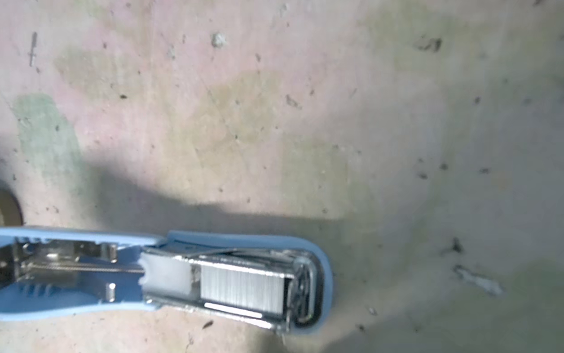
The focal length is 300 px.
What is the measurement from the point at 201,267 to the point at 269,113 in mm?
49

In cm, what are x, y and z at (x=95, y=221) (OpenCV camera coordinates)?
(-7.7, 1.7, 12.0)

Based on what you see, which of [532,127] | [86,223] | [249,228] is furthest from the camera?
[86,223]

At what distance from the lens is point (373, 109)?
88mm

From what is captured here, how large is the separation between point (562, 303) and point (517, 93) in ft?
0.159

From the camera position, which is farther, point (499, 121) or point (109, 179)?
point (109, 179)

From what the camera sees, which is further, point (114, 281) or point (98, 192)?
point (98, 192)

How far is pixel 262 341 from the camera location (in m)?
0.098

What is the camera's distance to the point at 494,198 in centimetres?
8.0

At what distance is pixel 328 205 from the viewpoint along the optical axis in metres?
0.092

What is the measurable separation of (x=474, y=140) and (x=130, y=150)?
0.360 ft

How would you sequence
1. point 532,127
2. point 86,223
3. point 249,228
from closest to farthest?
point 532,127 < point 249,228 < point 86,223

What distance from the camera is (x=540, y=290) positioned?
7.7cm

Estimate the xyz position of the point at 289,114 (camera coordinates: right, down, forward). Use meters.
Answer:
(0.002, -0.017, 0.095)

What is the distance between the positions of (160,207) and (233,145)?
3.6cm

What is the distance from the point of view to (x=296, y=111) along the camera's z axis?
0.094 m

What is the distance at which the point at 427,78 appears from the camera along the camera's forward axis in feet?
0.277

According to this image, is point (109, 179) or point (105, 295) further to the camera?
point (109, 179)

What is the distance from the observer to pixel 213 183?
10.3 cm

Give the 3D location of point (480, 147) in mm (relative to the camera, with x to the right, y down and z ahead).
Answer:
(49, -6, 81)

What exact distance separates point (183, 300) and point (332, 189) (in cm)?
5.6

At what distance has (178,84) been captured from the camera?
10.6cm
